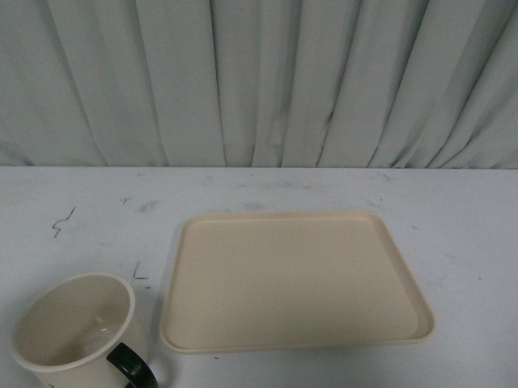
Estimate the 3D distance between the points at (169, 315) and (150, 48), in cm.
36.9
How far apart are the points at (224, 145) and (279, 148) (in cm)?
10.4
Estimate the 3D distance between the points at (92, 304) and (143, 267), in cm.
12.5
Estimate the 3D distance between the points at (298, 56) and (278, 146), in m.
0.166
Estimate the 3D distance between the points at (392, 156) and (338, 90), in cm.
18.4
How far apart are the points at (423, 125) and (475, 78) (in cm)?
10.4
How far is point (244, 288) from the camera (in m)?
0.417
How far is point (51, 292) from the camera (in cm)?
28.2
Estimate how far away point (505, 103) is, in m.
0.517
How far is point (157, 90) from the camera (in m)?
0.507
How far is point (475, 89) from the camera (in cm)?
52.3
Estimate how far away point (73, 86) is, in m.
0.512
